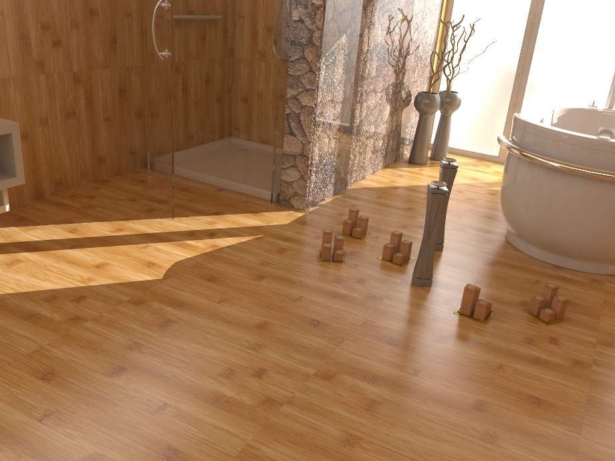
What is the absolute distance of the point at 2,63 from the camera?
9.50 ft

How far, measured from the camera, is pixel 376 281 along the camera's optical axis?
8.76ft

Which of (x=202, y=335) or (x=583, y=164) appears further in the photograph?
(x=583, y=164)

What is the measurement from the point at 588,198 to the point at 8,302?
2488 mm

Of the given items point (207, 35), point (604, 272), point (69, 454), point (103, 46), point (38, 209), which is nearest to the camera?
point (69, 454)

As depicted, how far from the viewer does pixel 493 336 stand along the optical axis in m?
2.31

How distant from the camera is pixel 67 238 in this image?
2.83m

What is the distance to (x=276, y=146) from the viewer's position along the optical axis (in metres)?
3.36

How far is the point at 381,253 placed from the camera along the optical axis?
2.96 m

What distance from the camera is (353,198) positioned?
3.72m

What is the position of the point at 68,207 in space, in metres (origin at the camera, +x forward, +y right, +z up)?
(3.19, -1.27, 0.12)

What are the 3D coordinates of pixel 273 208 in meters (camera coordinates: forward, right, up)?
(3.43, -0.20, 0.13)

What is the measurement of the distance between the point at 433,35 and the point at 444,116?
2.05 ft

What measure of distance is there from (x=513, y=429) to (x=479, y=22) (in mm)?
3708

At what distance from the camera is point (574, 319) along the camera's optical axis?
2.49m

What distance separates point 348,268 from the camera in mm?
2773

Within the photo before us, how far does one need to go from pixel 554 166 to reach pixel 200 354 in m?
1.76

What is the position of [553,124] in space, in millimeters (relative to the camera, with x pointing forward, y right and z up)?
(4020, 1683, 724)

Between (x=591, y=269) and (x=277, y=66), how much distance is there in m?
2.57

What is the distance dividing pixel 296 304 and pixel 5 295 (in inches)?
44.3

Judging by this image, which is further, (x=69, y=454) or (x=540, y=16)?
(x=540, y=16)

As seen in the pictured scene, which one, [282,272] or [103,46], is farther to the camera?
[103,46]

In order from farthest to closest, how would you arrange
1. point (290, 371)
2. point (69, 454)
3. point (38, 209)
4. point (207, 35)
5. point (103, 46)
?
1. point (207, 35)
2. point (103, 46)
3. point (38, 209)
4. point (290, 371)
5. point (69, 454)
